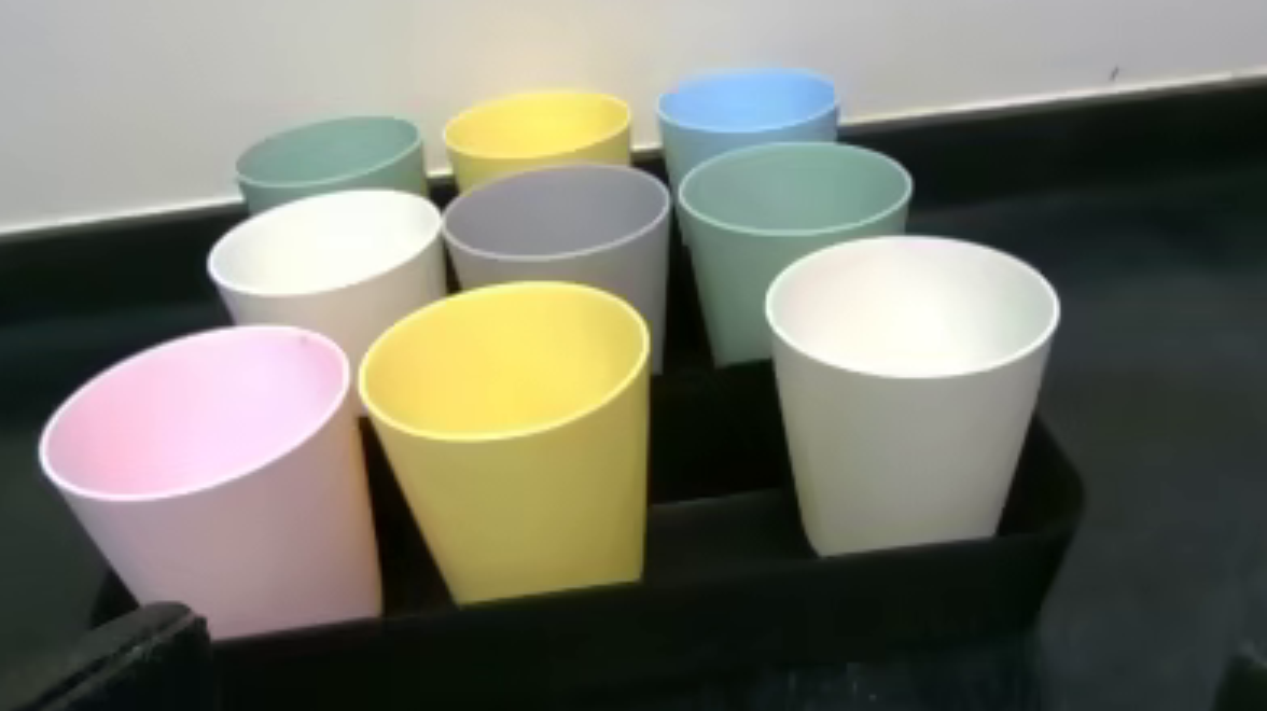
Question: Where would you grab the pink cup located at (x=202, y=450), its left or right side, to pull it in toward the middle of the image?
Answer: right

Question: A tight bounding box around the yellow cup located at (x=509, y=370) must grow to also include the pink cup located at (x=202, y=450). Which side edge has to be pushed outward, the left or right one?
Answer: left

